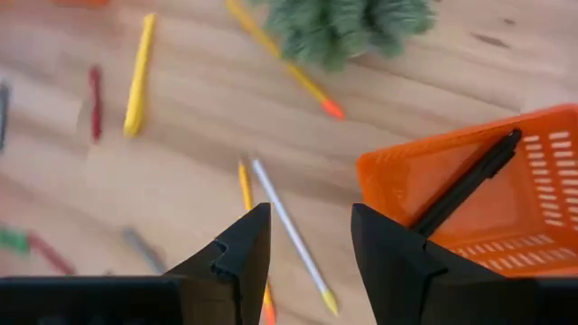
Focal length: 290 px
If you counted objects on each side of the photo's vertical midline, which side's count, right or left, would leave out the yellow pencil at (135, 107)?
right
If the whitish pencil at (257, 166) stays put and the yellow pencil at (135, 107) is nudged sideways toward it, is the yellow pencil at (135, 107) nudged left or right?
right
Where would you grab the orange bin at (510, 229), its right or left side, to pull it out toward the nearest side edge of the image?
right
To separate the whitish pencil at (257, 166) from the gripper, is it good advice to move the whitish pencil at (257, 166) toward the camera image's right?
no
